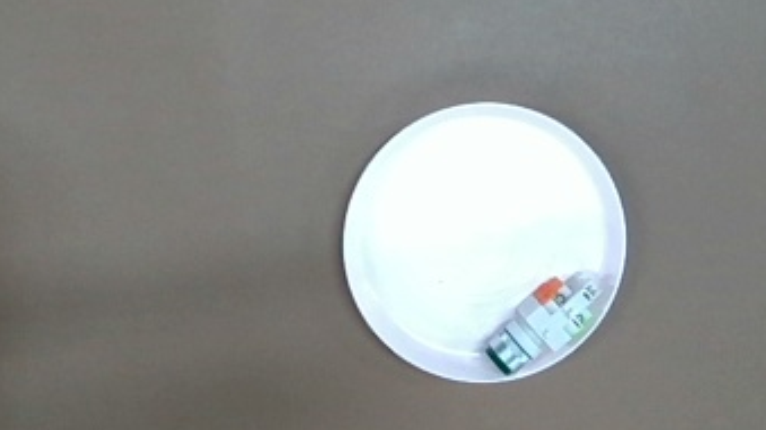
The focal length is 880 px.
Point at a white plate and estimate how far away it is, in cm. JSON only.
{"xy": [482, 202], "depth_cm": 58.1}
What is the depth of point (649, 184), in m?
0.578
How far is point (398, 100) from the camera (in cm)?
57.7
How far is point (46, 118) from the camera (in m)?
0.586
